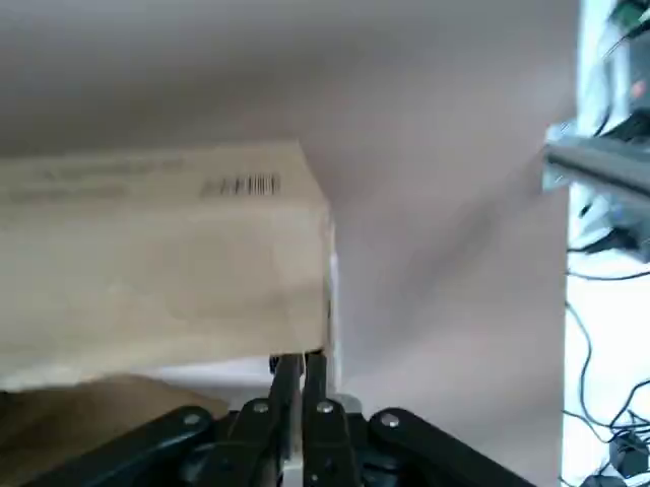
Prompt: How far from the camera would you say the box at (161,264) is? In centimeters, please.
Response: It's 19.1 centimeters away.

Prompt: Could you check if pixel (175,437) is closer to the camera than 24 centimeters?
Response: Yes.

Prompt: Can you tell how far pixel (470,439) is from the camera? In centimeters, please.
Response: Looks like 66.1 centimeters.

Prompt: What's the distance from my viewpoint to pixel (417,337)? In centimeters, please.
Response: Its depth is about 54.8 centimeters.

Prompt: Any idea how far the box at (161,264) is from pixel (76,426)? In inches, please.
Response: That's roughly 11.5 inches.

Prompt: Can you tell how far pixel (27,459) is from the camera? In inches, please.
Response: Around 13.5 inches.

